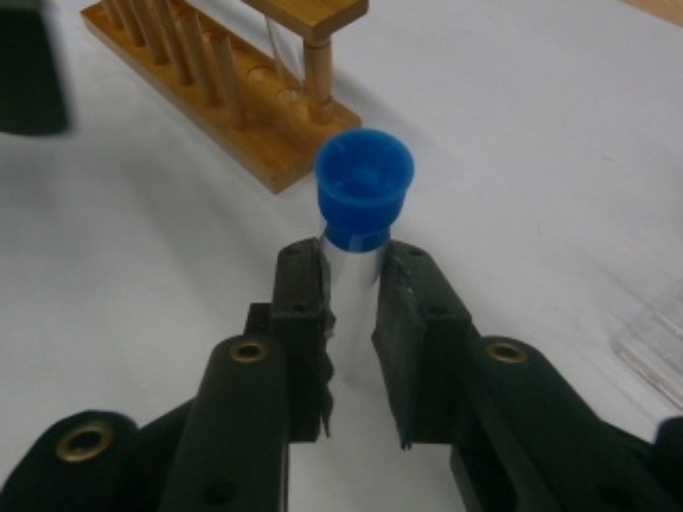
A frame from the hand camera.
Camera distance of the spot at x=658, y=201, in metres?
around 0.26 m

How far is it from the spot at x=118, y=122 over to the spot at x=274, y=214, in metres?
around 0.13 m

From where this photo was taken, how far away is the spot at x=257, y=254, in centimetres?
around 24 cm

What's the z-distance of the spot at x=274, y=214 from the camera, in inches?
around 10 in

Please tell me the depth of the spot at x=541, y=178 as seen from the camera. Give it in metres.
around 0.27 m

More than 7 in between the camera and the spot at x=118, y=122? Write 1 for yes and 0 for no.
1

